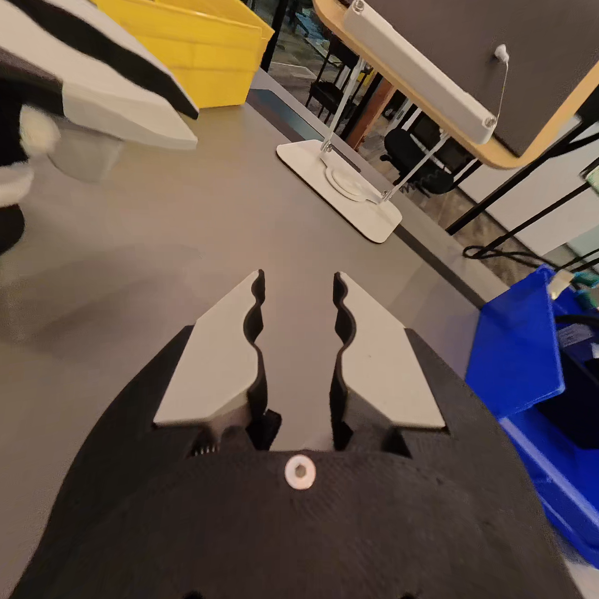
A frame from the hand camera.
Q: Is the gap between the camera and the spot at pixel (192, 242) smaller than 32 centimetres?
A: Yep
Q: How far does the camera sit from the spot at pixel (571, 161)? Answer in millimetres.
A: 3075 millimetres
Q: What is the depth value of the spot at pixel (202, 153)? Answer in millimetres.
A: 309 millimetres
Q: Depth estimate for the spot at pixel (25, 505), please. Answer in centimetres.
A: 11.4 centimetres
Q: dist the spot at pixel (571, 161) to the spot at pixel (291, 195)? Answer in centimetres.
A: 457.5 centimetres
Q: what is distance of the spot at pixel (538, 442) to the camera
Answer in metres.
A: 0.309 metres
